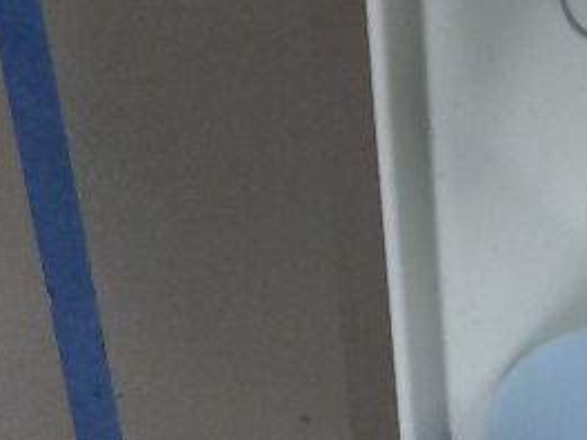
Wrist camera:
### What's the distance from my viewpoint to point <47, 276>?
The distance from the camera to point <47, 276> is 8.8 in.

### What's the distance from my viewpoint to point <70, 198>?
The distance from the camera to point <70, 198> is 8.5 in.

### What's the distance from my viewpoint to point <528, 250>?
The distance from the camera to point <528, 250> is 8.5 in.

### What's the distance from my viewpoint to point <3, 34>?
The distance from the camera to point <3, 34> is 8.1 in.

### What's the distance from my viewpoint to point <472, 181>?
The distance from the camera to point <472, 181> is 8.3 in.

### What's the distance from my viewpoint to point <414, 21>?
The distance from the camera to point <414, 21> is 7.9 in.

